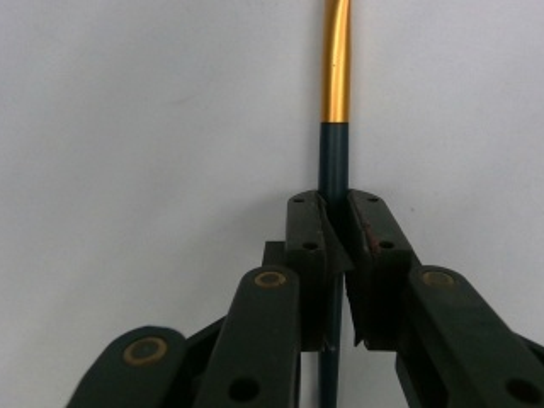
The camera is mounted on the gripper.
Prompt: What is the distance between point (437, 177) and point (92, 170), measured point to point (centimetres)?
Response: About 9.7 cm apart.

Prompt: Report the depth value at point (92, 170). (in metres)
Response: Its depth is about 0.106 m.

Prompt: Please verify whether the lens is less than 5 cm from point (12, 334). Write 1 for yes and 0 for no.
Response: 0

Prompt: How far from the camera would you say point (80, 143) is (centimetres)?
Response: The camera is 10.5 cm from point (80, 143).

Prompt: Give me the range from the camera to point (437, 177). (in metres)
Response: It's 0.102 m away.

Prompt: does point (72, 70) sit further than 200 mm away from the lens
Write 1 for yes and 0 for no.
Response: 0

